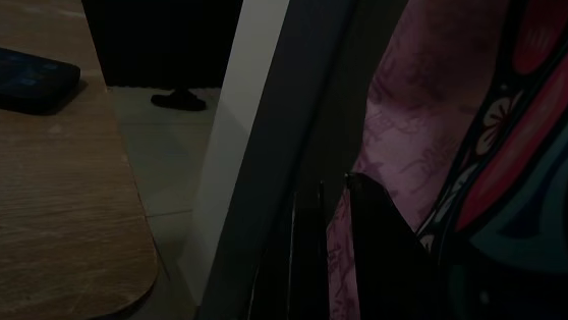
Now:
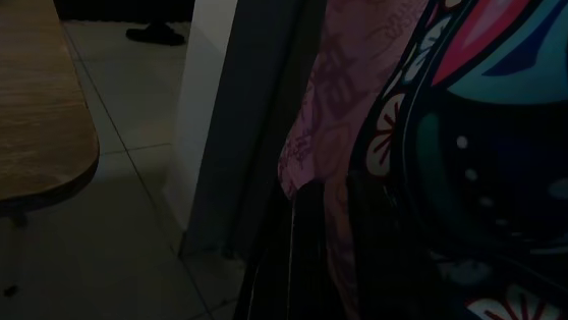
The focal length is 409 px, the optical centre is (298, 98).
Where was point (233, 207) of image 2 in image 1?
[248, 283]
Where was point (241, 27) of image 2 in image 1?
[266, 109]
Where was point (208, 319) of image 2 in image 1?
out of view
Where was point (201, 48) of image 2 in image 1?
[226, 125]
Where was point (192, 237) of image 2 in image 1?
[205, 313]
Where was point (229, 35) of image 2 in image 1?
[254, 116]
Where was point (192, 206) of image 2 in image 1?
[208, 280]
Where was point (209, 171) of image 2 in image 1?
[226, 245]
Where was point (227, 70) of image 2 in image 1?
[250, 148]
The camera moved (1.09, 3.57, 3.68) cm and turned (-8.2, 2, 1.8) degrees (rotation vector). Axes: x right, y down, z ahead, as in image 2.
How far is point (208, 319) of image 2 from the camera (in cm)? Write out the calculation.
Same point in image 1: out of view, so can't triangulate
Depth ≈ 83.6 cm
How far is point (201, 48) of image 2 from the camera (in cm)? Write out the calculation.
Same point in image 1: (226, 125)
Lens distortion: small
Without the rotation = (226, 125) rotated by (8.2, -2, -1.8) degrees = (211, 69)
Disparity in y = 69 - 48 = 21 px
Pixels from centre = 69 - 98 = -29 px
Depth = (focal length · move down - pixels from centre · move ahead) / disparity = (409 · 3.57 - (-29) · 3.68) / 21 = (1460.13 - (-106.72)) / 21 = 1566.85 / 21 = 74.6 cm
